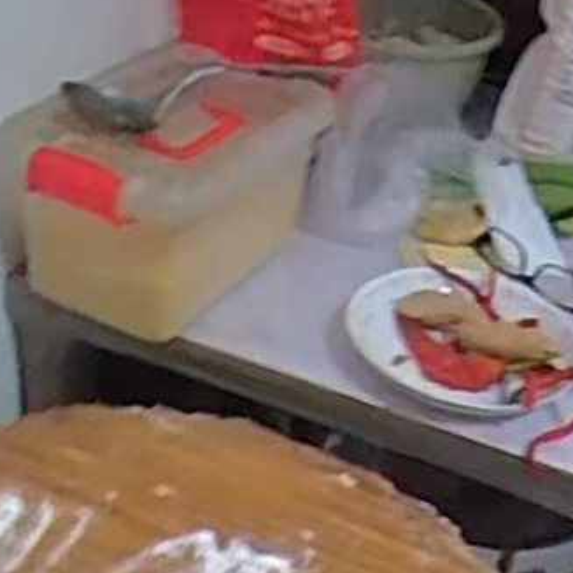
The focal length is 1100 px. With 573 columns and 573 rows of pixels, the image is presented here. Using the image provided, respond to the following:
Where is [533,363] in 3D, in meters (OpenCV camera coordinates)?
(0.198, 0.062, 0.885)

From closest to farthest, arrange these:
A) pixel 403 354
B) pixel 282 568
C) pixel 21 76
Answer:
pixel 282 568
pixel 403 354
pixel 21 76

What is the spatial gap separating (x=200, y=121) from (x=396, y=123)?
20.5cm

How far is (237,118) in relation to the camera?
104.2cm

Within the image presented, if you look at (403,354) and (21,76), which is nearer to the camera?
(403,354)

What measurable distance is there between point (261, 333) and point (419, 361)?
0.479ft

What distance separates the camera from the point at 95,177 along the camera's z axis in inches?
33.97

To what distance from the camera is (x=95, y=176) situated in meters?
0.863

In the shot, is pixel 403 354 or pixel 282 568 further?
pixel 403 354

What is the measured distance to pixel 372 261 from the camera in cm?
111.9

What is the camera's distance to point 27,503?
65.4 cm

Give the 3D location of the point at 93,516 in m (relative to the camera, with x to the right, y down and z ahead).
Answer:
(-0.115, 0.137, 0.648)

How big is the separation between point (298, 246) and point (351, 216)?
0.063m

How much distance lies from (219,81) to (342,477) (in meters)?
0.462

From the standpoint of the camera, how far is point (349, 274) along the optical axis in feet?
3.649

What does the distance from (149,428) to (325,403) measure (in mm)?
234

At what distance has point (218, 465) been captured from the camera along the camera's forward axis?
2.266 ft

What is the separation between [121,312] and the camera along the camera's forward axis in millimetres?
940

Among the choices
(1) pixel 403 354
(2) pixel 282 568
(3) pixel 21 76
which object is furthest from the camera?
(3) pixel 21 76

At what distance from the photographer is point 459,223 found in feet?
3.670

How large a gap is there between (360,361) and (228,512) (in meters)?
0.267

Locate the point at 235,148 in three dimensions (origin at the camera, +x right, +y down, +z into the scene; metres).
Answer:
(-0.045, -0.123, 0.985)
